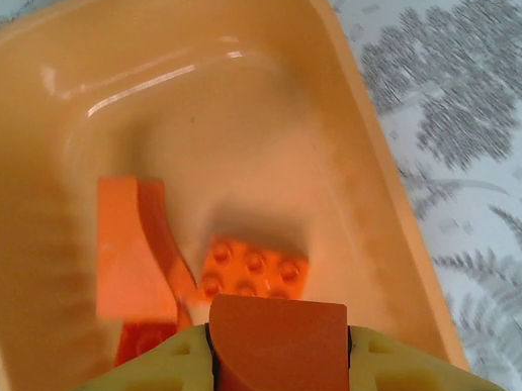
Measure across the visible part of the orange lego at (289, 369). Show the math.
Real span: about 2.3 cm
Endpoints: (220, 369), (347, 369)
Span in the image = 347 - 220 = 127 px
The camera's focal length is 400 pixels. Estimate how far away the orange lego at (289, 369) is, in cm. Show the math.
Distance = focal length * real span / span in the image = 400 * 2.3 / 127 = 7.2 cm
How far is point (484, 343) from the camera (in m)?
0.194
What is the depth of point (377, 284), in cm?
19.3
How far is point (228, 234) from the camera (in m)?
0.204
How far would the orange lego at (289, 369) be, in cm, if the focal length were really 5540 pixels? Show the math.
Distance = focal length * real span / span in the image = 5540 * 2.3 / 127 = 100.3 cm
